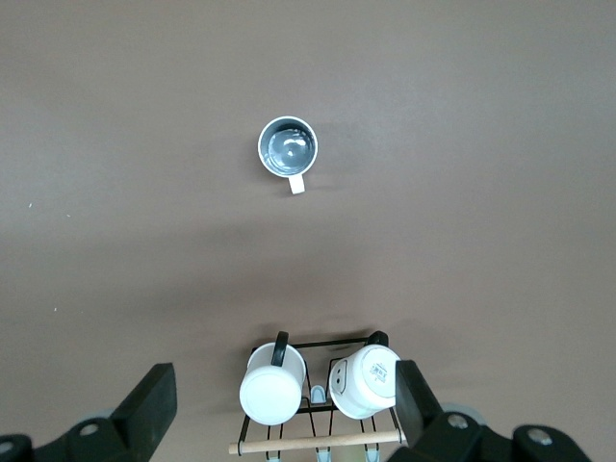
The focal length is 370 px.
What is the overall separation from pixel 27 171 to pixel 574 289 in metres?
0.95

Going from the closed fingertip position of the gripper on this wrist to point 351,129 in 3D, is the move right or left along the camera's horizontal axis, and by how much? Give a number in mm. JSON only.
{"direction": "right", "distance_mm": 77}

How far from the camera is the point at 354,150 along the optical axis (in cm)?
60.2

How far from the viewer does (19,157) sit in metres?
0.60

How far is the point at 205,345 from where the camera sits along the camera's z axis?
2.176 feet

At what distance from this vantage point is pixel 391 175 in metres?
0.61

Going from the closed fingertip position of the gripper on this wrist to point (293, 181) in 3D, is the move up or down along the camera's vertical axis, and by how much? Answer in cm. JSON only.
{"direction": "up", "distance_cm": 14.0}

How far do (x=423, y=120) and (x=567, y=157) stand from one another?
24.4cm

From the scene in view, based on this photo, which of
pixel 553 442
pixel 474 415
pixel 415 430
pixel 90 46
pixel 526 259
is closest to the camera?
pixel 553 442

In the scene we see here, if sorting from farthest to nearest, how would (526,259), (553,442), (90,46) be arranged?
(526,259), (90,46), (553,442)

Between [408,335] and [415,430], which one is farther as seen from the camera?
[408,335]

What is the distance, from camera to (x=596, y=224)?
2.034ft

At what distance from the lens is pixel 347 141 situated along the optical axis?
1.967ft

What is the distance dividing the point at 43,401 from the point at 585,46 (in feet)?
3.61

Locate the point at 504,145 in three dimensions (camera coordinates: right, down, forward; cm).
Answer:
(31.4, -14.0, 59.8)

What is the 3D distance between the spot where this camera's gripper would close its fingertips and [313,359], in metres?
0.53

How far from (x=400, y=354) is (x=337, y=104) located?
1.459 feet

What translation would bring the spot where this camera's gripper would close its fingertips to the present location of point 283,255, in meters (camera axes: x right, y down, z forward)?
(-0.035, -0.021, 0.470)

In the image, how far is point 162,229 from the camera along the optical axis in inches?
24.64

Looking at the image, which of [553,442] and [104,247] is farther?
[104,247]

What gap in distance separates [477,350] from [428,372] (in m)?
0.10

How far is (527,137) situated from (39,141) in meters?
0.79

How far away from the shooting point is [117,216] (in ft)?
2.04

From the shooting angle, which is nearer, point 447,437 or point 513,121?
point 447,437

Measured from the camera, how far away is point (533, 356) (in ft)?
2.18

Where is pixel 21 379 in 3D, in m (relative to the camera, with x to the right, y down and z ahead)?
(-0.526, 0.268, 0.672)

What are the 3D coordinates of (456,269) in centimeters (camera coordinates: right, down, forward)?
(25.0, 6.2, 63.5)
